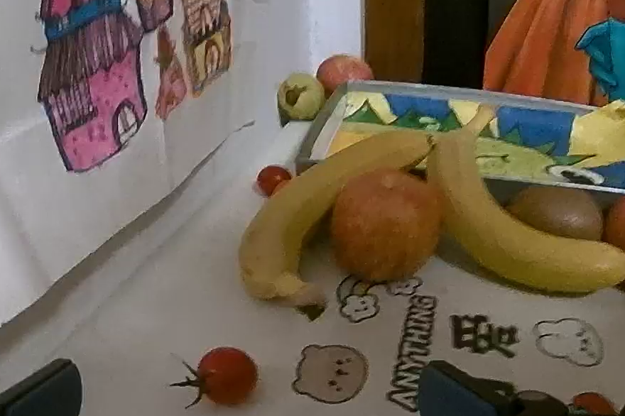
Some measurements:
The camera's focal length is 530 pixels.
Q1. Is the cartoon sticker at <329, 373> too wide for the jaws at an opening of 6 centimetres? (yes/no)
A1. no

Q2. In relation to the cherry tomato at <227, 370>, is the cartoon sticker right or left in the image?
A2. right

